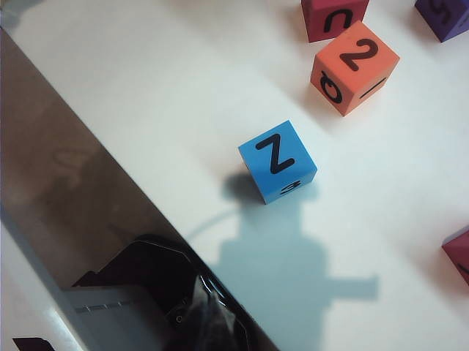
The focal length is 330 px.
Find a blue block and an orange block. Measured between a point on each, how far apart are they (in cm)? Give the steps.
Blue block: pixel (279, 162), depth ~ 27.7 cm
Orange block: pixel (355, 65), depth ~ 28.6 cm
Gap across the image ~ 10.7 cm
Depth gap = 28.6 - 27.7 = 0.9 cm
Total distance = sqrt(gap across the image**2 + depth gap**2) = sqrt(10.7**2 + 0.9**2) = 10.7 cm
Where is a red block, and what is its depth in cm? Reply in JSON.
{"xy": [327, 17], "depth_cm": 31.7}
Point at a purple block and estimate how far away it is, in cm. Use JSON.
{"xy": [447, 16], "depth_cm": 31.0}
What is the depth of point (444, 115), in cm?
31.9
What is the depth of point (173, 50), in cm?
36.9
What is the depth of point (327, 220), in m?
0.312
